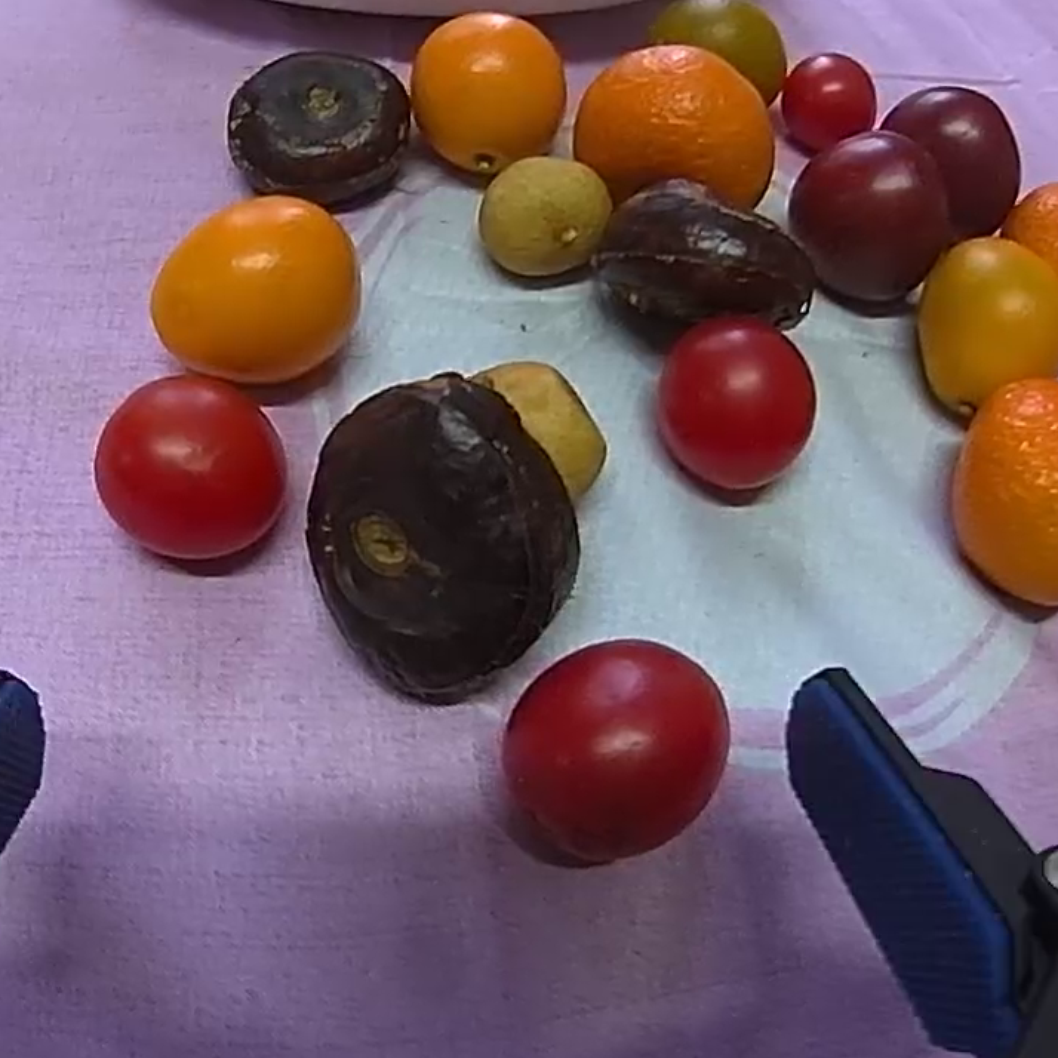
Which is horizontally closer to the image's left edge, the red cherry tomato at (190, 464) or the yellow-green fruit at (544, 211)?
[A] the yellow-green fruit [B] the red cherry tomato
B
From the camera's viewpoint, should the yellow-green fruit at (544, 211) be moved right or left to close the sideways gap to the red cherry tomato at (190, 464)?
[A] left [B] right
A
Moving the dark fruit at (873, 217) which way, right or left, would make it less off-centre in the picture?
[A] right [B] left
B
Is the left half of the image free of the dark fruit at (873, 217)?
[A] yes [B] no
A
